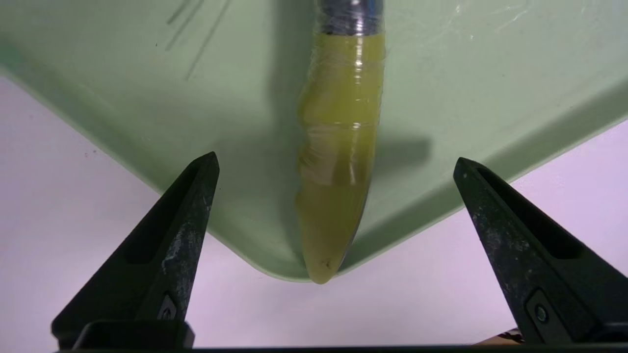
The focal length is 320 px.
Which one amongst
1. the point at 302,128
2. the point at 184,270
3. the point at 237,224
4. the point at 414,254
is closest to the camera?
the point at 184,270

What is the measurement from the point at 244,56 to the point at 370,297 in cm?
15.3

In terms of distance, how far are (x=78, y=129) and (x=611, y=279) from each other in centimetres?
17.0

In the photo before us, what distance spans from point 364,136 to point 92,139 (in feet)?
0.34

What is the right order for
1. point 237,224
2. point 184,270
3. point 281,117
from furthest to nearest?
point 237,224, point 281,117, point 184,270

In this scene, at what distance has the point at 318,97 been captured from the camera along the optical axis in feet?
0.32

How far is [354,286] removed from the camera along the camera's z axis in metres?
0.19

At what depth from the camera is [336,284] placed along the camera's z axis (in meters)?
0.18

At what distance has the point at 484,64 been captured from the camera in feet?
0.40

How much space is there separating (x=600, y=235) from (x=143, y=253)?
22.3cm

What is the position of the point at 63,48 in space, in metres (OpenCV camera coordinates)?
(-0.090, -0.047, 0.113)

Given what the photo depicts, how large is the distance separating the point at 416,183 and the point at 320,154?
0.06 meters

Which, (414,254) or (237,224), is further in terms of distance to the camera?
(414,254)

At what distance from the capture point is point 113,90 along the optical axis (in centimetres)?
12.1

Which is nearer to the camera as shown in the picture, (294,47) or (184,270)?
(184,270)

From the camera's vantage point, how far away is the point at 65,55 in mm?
114

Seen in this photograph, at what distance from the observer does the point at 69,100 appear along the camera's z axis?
121 millimetres

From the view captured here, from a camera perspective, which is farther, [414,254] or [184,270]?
[414,254]

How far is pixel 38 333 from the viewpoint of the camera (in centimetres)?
19.9

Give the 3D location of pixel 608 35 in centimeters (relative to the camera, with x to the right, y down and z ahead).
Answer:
(11.0, -5.3, 11.7)

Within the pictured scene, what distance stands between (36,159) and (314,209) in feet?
0.41

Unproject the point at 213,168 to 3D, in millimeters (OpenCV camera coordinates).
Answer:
(-37, -4, 117)

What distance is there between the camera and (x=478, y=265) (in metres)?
0.18
